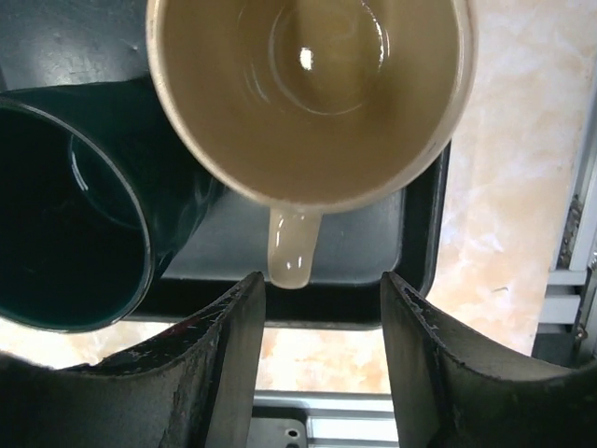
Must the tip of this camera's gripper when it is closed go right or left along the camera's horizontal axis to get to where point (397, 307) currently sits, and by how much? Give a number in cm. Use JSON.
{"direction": "right", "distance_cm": 1.9}

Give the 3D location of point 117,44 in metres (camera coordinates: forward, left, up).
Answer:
(0.200, 0.086, 0.086)

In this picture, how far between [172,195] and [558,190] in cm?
18.5

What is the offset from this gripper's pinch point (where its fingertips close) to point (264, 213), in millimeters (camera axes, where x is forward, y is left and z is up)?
(78, 28, 27)

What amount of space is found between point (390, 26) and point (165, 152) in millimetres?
106

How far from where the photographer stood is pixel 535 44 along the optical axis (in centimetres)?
17.1

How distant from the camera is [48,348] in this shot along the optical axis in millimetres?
293

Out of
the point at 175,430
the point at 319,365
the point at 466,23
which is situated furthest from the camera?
the point at 319,365

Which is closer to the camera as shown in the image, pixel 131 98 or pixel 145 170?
pixel 145 170

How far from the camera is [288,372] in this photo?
272 millimetres

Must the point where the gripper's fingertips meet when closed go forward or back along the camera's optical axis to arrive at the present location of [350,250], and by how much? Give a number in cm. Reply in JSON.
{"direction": "forward", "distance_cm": 7.9}

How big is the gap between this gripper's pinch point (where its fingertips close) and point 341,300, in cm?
8.6

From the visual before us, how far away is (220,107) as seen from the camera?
133 millimetres

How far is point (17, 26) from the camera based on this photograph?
0.667ft

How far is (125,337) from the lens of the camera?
27.8 cm

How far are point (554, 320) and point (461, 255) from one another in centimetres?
9.0

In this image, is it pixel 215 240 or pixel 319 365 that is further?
pixel 319 365

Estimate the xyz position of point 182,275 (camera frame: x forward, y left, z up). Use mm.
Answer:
(246, 68, -31)

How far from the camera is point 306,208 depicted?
0.404ft

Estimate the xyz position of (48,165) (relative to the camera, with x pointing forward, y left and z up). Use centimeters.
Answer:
(20.4, 12.0, 2.8)

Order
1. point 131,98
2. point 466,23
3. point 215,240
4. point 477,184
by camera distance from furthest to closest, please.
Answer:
1. point 215,240
2. point 477,184
3. point 131,98
4. point 466,23

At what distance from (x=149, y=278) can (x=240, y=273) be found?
95 mm

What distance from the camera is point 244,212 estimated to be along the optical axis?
22.6cm

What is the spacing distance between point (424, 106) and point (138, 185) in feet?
0.312

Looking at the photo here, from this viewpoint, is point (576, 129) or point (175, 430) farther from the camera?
point (576, 129)

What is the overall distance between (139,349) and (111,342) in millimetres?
227

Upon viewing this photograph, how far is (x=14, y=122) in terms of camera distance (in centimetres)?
16.7
